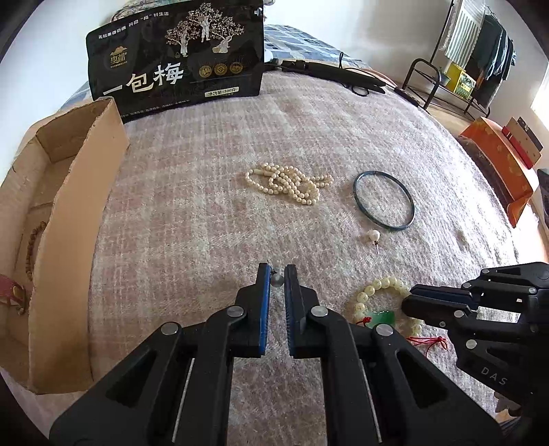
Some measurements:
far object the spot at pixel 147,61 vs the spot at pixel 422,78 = The spot at pixel 422,78
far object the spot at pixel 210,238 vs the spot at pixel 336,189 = The spot at pixel 336,189
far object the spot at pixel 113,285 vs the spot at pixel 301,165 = The spot at pixel 301,165
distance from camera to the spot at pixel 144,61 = 16.9 centimeters
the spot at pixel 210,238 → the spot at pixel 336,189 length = 11.5 centimeters
